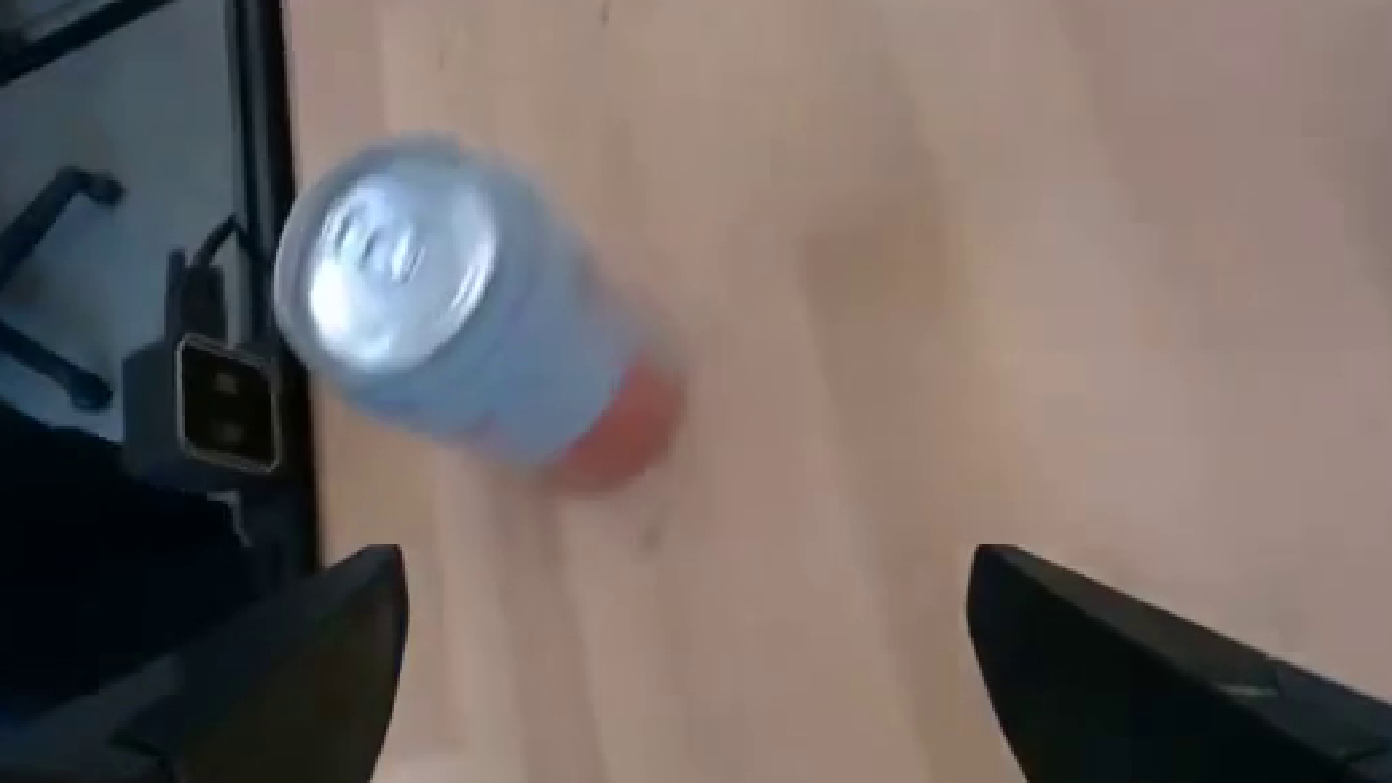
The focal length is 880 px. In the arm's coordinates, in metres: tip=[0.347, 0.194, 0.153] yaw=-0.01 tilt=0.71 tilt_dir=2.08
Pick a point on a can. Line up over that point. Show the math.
Can: pixel (449, 312)
Going straight down, the gripper lands at: (862, 630)
Offset right in the picture ≈ -0.061 m
Offset up in the picture ≈ 0.058 m
Picture right, in the arm's axes = (cos(yaw), sin(yaw)) = (cos(-0.01), sin(-0.01)) = (1.000, -0.010)
Picture up, in the arm's axes = (-sin(yaw), cos(yaw)) = (0.010, 1.000)
Move = offset right · picture right + offset up · picture up = -0.061 · (1.000, -0.010) + 0.058 · (0.010, 1.000) = (-0.060, 0.059) m
Goal = tip + move = (0.347, 0.194) + (-0.060, 0.059) = (0.287, 0.253) m
Distance to move = √((-0.060)² + 0.059²) = 0.084 m
Lined up already (within 0.02 m)? 0.084 ≥ 0.02, so no
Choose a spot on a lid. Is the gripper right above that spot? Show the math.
Lid: pixel (384, 264)
Going straight down, the gripper lands at: (862, 630)
Offset right in the picture ≈ -0.076 m
Offset up in the picture ≈ 0.071 m
Picture right, in the arm's axes = (cos(yaw), sin(yaw)) = (cos(-0.01), sin(-0.01)) = (1.000, -0.010)
Picture up, in the arm's axes = (-sin(yaw), cos(yaw)) = (0.010, 1.000)
Move = offset right · picture right + offset up · picture up = -0.076 · (1.000, -0.010) + 0.071 · (0.010, 1.000) = (-0.075, 0.072) m
Goal = tip + move = (0.347, 0.194) + (-0.075, 0.072) = (0.272, 0.266) m
Distance to move = √((-0.075)² + 0.072²) = 0.104 m
Lined up (within 0.02 m)? 0.104 ≥ 0.02, so no
